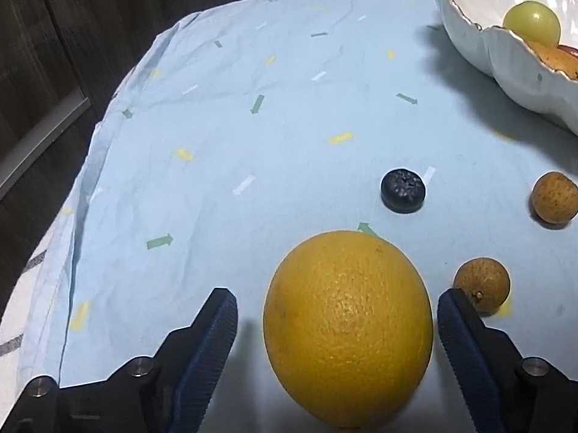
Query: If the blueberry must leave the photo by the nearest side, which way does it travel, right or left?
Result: right
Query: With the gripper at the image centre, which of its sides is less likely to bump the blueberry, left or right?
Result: left
